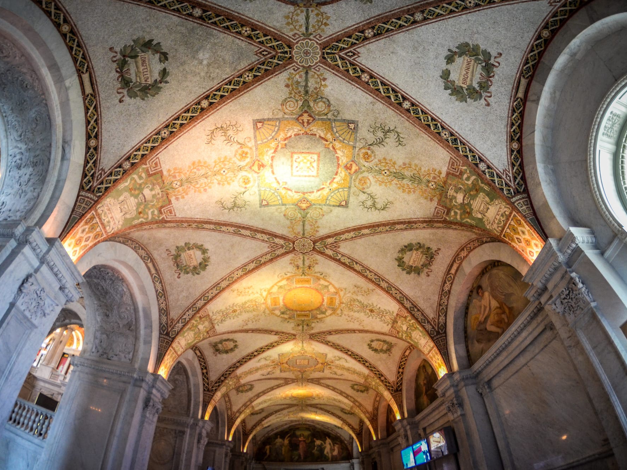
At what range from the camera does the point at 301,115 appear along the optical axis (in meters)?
6.61

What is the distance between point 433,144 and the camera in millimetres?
6604

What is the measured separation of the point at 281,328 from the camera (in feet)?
39.9

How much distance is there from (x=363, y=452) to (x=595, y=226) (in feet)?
55.1

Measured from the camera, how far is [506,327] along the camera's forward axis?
761 cm

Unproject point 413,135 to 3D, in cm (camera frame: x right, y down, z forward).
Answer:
(156, -156, 660)

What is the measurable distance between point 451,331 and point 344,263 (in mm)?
2793

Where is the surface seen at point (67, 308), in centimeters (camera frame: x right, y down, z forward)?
(-814, 242, 1384)

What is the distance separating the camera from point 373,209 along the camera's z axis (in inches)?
323

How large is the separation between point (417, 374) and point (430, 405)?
5.71 feet

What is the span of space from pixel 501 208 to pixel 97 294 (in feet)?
25.5

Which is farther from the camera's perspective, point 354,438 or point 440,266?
point 354,438

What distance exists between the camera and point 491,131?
614 cm

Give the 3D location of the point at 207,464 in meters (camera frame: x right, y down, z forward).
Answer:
(-3.88, 8.37, 15.32)

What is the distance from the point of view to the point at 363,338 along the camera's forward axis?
1255cm

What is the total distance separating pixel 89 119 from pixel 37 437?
6.21 meters

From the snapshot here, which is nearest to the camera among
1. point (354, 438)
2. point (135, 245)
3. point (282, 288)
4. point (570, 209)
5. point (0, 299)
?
point (0, 299)

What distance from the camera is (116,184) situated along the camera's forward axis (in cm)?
638

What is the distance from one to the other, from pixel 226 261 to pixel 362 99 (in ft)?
15.7

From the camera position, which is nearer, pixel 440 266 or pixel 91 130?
pixel 91 130

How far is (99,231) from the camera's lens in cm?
659

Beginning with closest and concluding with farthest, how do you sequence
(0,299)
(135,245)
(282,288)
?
(0,299)
(135,245)
(282,288)
